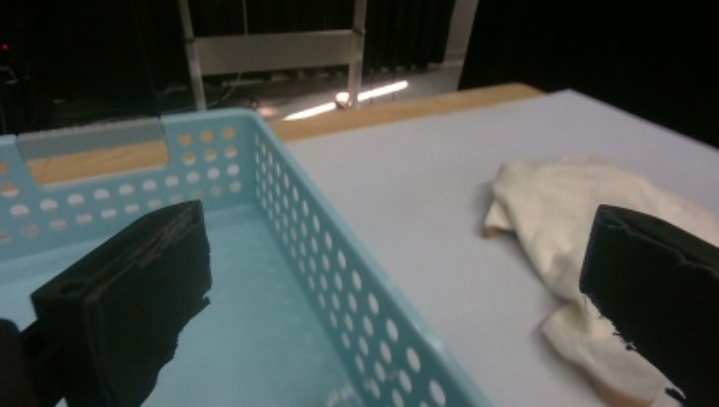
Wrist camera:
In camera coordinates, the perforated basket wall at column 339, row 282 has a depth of 7.8 inches.
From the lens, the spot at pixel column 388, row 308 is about 6.2 inches away.
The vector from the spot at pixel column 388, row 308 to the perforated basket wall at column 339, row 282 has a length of 1.8 inches.
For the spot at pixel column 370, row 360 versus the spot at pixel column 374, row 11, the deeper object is the spot at pixel column 374, row 11.
